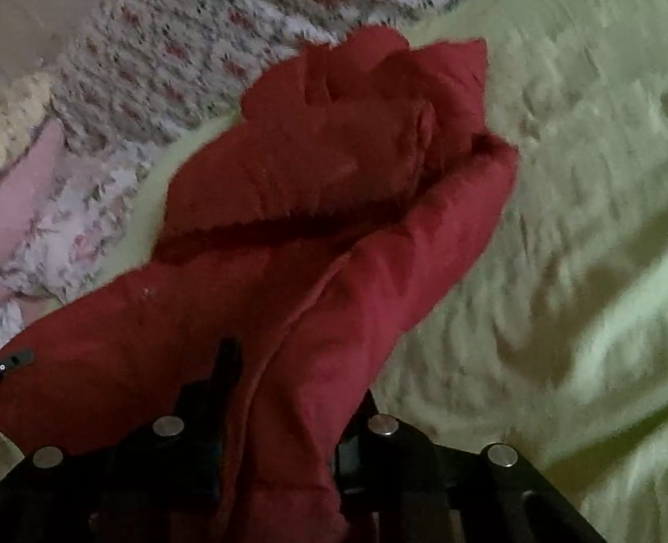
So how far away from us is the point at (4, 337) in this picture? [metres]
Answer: 0.664
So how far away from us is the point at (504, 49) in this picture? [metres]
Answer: 0.395
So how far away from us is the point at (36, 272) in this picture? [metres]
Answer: 0.682
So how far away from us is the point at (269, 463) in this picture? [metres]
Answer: 0.080
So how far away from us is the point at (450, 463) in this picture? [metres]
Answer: 0.078
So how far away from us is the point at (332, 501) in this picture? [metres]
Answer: 0.075
